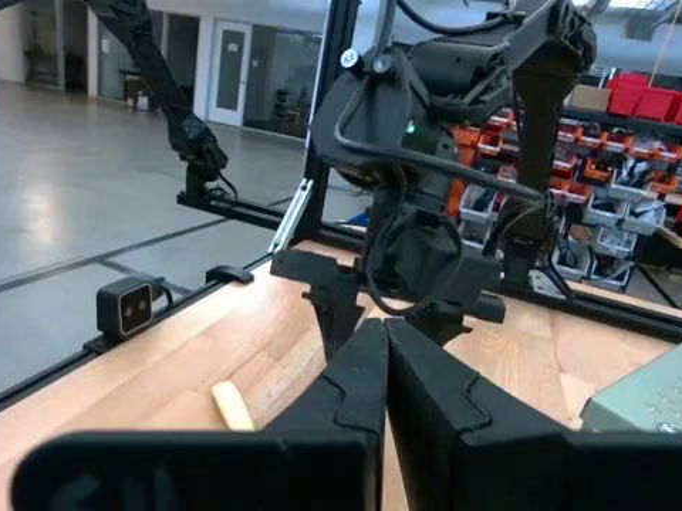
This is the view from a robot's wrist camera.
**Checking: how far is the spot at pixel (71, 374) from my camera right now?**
approximately 380 millimeters

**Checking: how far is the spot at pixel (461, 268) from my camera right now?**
approximately 283 millimeters

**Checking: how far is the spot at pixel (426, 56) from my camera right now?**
approximately 337 millimeters

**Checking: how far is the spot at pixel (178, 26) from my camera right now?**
approximately 5132 millimeters

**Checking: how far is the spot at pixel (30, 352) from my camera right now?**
approximately 1672 millimeters

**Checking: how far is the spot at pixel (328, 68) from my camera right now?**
approximately 735 millimeters

